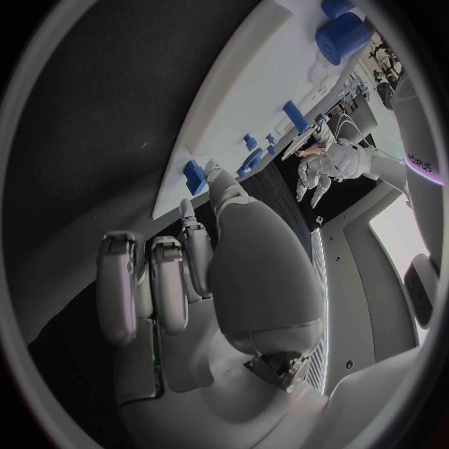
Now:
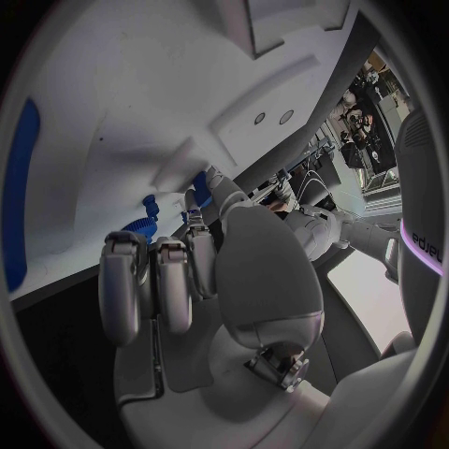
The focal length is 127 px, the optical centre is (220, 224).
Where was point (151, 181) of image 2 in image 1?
[275, 125]
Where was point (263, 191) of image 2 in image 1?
[302, 136]
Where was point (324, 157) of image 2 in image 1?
[359, 97]
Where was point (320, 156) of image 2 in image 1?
[355, 96]
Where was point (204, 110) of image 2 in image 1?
[299, 100]
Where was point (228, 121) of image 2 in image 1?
[305, 102]
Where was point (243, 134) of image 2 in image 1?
[307, 104]
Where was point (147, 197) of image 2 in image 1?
[269, 134]
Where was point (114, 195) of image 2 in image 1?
[266, 130]
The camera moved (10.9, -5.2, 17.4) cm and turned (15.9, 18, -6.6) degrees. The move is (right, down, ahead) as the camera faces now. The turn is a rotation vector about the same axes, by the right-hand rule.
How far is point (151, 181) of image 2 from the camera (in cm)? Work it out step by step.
In image 1: (275, 125)
Lens distortion: too large to triangulate
Depth ≈ 9.9 cm
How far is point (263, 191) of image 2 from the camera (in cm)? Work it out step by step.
In image 1: (302, 136)
Lens distortion: too large to triangulate
Depth ≈ 146.8 cm
